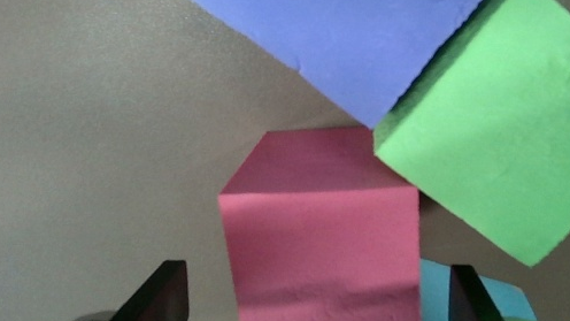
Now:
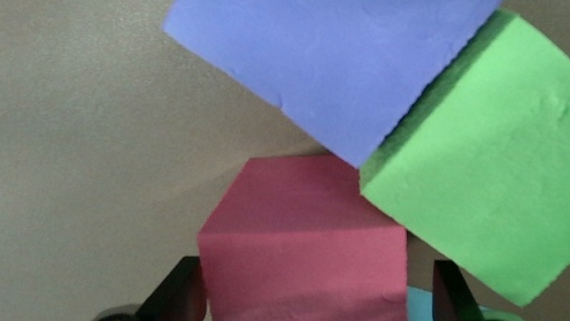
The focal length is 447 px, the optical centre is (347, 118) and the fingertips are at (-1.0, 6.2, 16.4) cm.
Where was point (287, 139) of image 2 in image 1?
[303, 113]
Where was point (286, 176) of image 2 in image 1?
[303, 146]
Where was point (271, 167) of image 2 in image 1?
[288, 138]
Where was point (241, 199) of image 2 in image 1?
[260, 165]
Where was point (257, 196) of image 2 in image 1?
[275, 162]
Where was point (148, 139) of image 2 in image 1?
[170, 113]
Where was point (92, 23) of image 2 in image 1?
[117, 1]
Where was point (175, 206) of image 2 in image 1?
[195, 179]
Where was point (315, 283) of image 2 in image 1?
[331, 242]
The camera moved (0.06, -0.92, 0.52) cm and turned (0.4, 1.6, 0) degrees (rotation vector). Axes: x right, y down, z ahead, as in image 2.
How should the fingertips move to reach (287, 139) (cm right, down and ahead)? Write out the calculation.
In image 1: (303, 113)
Lens distortion: small
With the camera's turn undone = (303, 113) rotated by (-0.4, -1.6, 0) degrees = (290, 116)
Parallax in y = 116 − 139 = -23 px
Pixels from centre = 116 − 118 = -2 px
Depth = (focal length × move down − pixels from centre × move ahead) / parallax = (447 × (-0.92) − (-2) × 0.52) / (-23) = (-411.24 − (-1.04)) / (-23) = -410.2 / (-23) = 17.8 cm
Right of the camera = (x − centre x) × depth / focal length = (287 − 347) × 17.8 / 447 = -2.4 cm
Down from the camera = (y − centre y) × depth / focal length = (139 − 118) × 17.8 / 447 = 0.8 cm
From the fingertips = (right, down, depth) − fingertips = (-2.4, 0.8, 17.8) − (-1.0, 6.2, 16.4) = (-1.4, -5.4, 1.4) cm
Would the fingertips close on that exact spot? no
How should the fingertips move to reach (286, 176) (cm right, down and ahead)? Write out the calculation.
In image 1: (303, 146)
Lens distortion: small
With the camera's turn undone = (303, 146) rotated by (-0.4, -1.6, 0) degrees = (290, 149)
Parallax in y = 149 − 176 = -27 px
Pixels from centre = 149 − 118 = 31 px
Depth = (focal length × move down − pixels from centre × move ahead) / parallax = (447 × (-0.92) − 31 × 0.52) / (-27) = (-411.24 − 16.12) / (-27) = -427.36 / (-27) = 15.8 cm
Right of the camera = (x − centre x) × depth / focal length = (286 − 347) × 15.8 / 447 = -2.2 cm
Down from the camera = (y − centre y) × depth / focal length = (176 − 118) × 15.8 / 447 = 2.1 cm
From the fingertips = (right, down, depth) − fingertips = (-2.2, 2.1, 15.8) − (-1.0, 6.2, 16.4) = (-1.2, -4.1, -0.6) cm
Would the fingertips close on that exact spot? no
